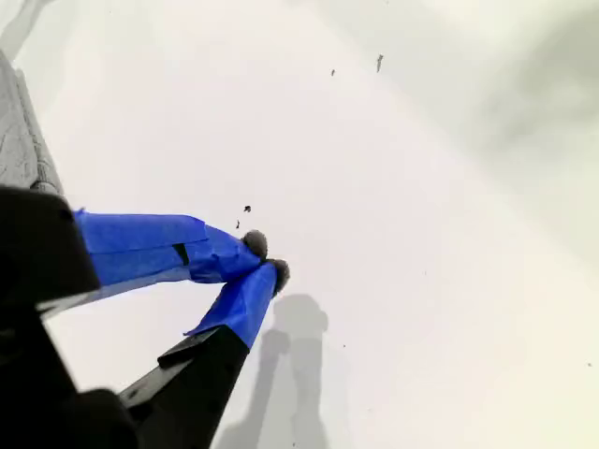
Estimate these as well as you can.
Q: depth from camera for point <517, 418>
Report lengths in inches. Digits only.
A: 4.9
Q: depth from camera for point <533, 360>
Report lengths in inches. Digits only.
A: 5.0
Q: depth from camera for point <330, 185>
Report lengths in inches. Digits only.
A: 6.9
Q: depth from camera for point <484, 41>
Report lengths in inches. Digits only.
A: 6.3
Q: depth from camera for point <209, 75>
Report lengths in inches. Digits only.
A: 9.0
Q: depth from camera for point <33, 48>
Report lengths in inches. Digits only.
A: 12.6
